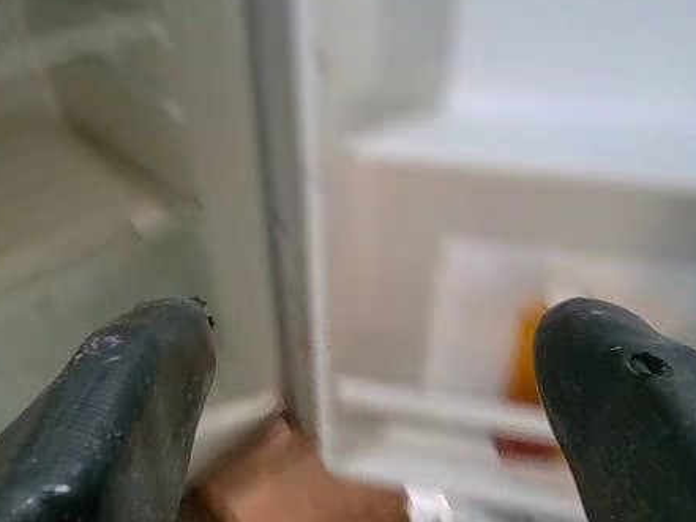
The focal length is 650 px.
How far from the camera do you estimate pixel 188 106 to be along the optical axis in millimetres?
562

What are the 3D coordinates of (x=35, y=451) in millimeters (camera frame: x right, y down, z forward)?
(-29, 18, 58)

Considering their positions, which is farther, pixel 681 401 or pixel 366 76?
pixel 366 76

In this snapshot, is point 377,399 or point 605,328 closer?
point 605,328

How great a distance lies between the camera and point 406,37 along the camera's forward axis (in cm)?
41.6

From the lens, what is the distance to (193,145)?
587mm

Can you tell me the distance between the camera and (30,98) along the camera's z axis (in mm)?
759

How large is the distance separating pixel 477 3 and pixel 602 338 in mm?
362

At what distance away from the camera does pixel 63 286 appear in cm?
55.1

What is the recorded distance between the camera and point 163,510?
0.256 ft

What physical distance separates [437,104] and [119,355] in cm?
39.4

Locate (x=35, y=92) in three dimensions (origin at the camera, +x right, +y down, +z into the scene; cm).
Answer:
(-37.3, -20.2, 76.1)

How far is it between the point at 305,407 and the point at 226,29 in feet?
1.36

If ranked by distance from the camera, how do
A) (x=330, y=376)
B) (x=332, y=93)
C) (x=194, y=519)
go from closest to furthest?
(x=332, y=93)
(x=330, y=376)
(x=194, y=519)

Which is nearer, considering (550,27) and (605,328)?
(605,328)

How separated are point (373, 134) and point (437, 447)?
32.0 cm

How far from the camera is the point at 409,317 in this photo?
0.57 m

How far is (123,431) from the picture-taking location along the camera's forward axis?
2.48 inches

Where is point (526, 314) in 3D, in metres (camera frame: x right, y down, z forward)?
(0.151, 0.045, 0.536)

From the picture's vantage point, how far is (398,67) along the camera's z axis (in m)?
0.43

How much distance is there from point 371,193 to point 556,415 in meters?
0.36

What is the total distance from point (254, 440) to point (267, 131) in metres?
0.39

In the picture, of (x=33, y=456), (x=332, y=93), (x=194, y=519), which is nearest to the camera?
(x=33, y=456)
